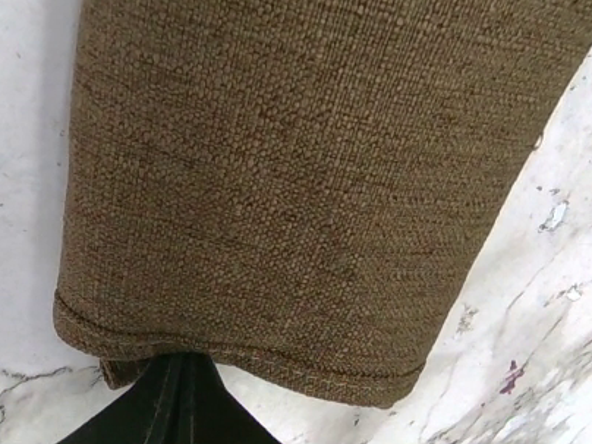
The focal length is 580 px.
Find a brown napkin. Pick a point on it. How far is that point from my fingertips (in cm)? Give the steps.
Where the fingertips would meet: at (185, 355), depth ~ 14.9 cm
Brown napkin: at (312, 106), depth ~ 9.7 cm
Forward = object depth - fingertip depth = 9.7 - 14.9 = -5.2 cm
Right of the fingertips ~ 2.4 cm
Down from the fingertips ~ -4.9 cm
Total distance = sqrt(forward**2 + right**2 + down**2) = sqrt((-5.2)**2 + 2.4**2 + (-4.9)**2) = 7.5 cm
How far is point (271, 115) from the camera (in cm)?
9.8
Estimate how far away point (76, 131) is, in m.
0.105
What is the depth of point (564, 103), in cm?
13.0
